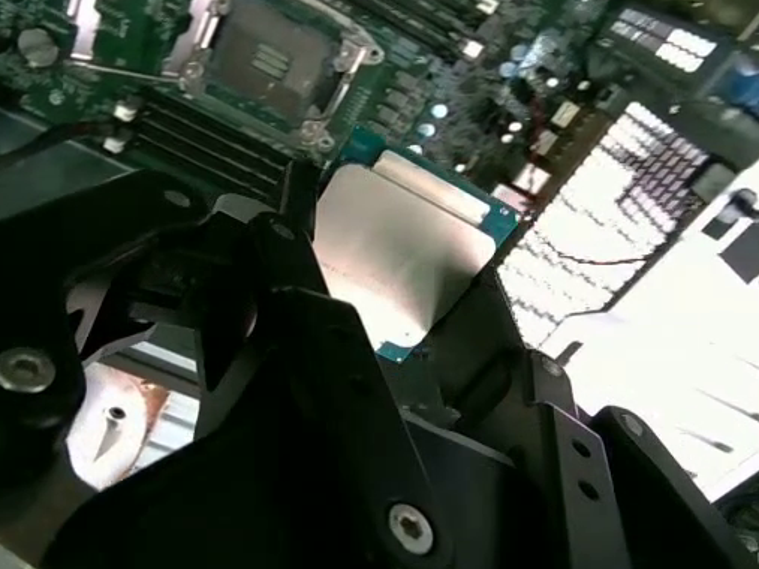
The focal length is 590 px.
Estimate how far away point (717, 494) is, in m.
0.54
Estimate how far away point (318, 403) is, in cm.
7.6
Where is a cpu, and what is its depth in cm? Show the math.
Position in the image: (400, 247)
Opposite edges: (327, 182), (461, 294)
Size in the image = √((461 − 327)² + (294 − 182)²) = 175 px
Actual size ≈ 4.4 cm
Distance = focal length × actual size ÷ size in the image = 590 × 4.4 ÷ 175 = 14.8 cm
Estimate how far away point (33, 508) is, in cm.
6.2
